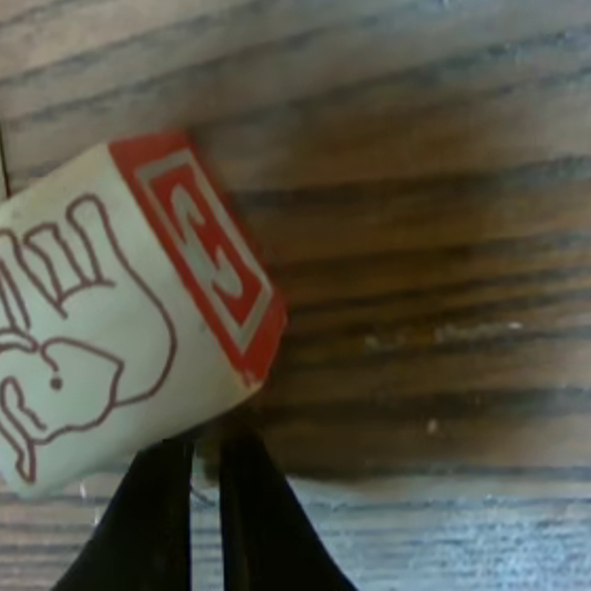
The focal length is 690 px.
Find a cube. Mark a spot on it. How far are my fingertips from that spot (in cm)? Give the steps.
Where the fingertips would meet: pixel (222, 459), depth ~ 9.5 cm
Cube: pixel (96, 313), depth ~ 6.9 cm
Forward = object depth - fingertip depth = 6.9 - 9.5 = -2.6 cm
Right of the fingertips ~ -1.3 cm
Down from the fingertips ~ -2.4 cm
Distance = sqrt(forward**2 + right**2 + down**2) = sqrt((-2.6)**2 + (-1.3)**2 + (-2.4)**2) = 3.8 cm
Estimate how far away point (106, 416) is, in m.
0.07
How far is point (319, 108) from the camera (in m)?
0.09
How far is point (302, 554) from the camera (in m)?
0.06
